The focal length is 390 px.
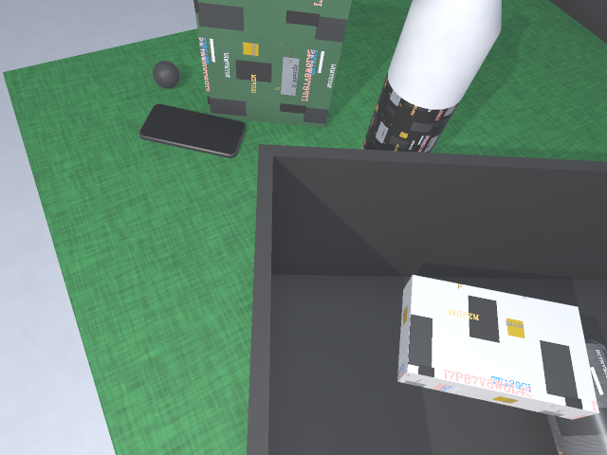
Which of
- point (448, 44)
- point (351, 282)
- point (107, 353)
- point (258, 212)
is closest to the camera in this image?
point (258, 212)

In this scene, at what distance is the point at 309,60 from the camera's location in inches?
19.59

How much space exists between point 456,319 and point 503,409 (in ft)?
0.450

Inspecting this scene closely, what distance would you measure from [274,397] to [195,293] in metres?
0.145

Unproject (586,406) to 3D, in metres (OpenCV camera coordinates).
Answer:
(0.240, 0.152, 0.332)

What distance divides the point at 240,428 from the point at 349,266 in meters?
0.204

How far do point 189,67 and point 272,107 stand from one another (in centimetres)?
17.9

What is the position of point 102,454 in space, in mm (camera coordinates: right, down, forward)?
(-477, 540, 932)

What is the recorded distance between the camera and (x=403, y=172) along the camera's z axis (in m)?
0.302

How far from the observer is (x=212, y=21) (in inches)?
17.96

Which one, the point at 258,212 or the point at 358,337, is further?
the point at 358,337

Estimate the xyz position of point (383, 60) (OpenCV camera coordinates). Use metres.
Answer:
(0.143, -0.298, 0.698)

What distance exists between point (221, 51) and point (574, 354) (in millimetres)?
502

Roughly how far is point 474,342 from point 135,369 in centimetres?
33.6

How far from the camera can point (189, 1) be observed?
1.848m

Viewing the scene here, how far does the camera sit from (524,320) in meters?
0.372

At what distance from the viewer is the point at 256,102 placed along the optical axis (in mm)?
561

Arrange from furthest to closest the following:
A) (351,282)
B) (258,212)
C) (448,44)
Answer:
(351,282), (448,44), (258,212)

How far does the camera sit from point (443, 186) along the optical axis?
320mm

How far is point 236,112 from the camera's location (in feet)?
1.894

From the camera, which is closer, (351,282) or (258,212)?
(258,212)

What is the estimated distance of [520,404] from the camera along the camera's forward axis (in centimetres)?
35.5
